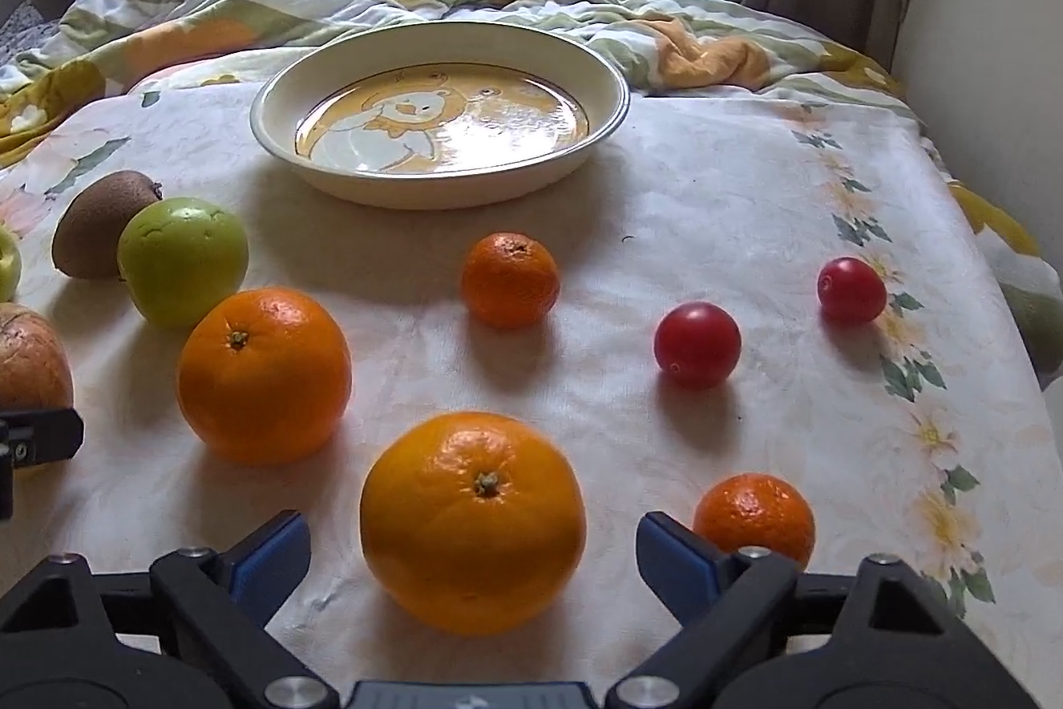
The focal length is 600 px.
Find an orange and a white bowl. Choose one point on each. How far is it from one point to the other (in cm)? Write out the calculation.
Orange: pixel (471, 512), depth ~ 12.9 cm
White bowl: pixel (565, 66), depth ~ 31.6 cm
Difference across the image ~ 22.0 cm
Depth difference = 31.6 - 12.9 = 18.7 cm
Distance = sqrt(difference across the image**2 + depth difference**2) = sqrt(22.0**2 + 18.7**2) = 28.9 cm
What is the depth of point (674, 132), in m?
0.31
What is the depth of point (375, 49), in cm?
33.7
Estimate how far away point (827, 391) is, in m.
0.20
